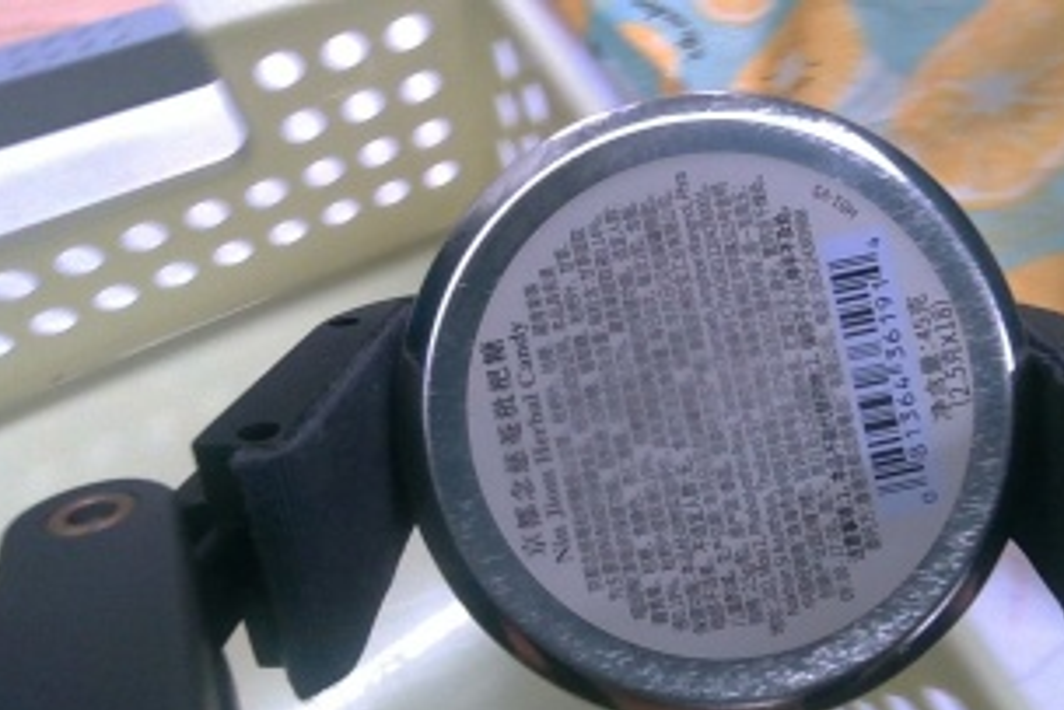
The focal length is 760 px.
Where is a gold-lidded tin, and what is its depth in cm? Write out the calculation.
Position in the image: (708, 365)
Endpoints: (406, 398), (1014, 423)
Apparent size = sqrt((1014 - 406)^2 + (423 - 398)^2) = 609 px
Actual size ≈ 7.1 cm
Distance from the camera = focal length * actual size / apparent size = 760 * 7.1 / 609 = 8.9 cm
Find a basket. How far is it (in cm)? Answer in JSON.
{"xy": [397, 96], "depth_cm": 18.7}
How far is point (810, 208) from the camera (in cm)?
8.8
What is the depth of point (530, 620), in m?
0.085
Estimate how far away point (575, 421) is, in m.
0.087
